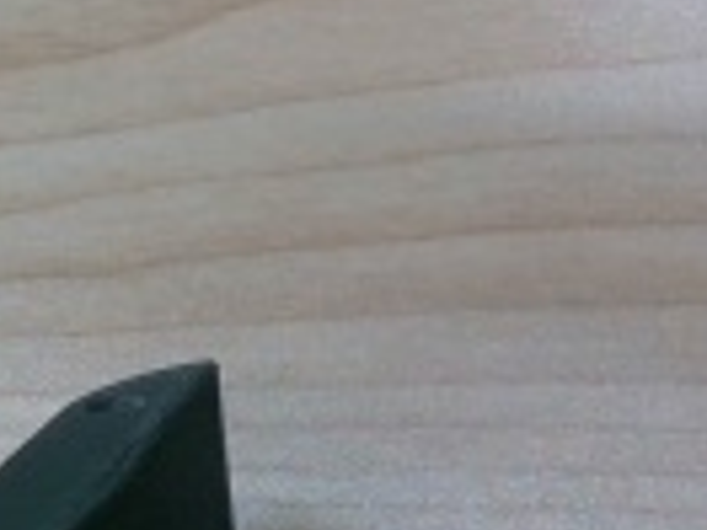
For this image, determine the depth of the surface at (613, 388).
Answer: 0.110 metres
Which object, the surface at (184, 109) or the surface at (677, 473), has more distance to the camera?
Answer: the surface at (184, 109)
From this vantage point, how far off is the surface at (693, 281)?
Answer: 0.115 metres
